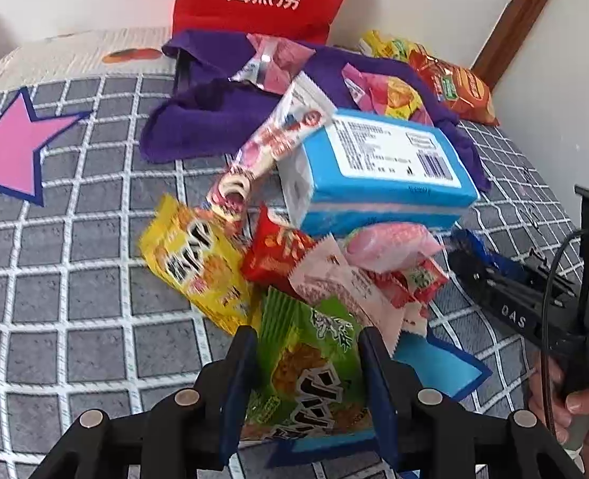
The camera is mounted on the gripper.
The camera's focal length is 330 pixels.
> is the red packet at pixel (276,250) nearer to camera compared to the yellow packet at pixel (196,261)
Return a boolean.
False
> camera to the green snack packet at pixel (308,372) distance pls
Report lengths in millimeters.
Around 97 millimeters.
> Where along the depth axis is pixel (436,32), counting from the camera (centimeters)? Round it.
Pixel (436,32) sits about 56 centimeters away.
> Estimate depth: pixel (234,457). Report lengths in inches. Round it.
Around 5 inches.
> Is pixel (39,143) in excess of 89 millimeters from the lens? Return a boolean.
True
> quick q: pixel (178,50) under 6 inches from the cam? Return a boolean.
False
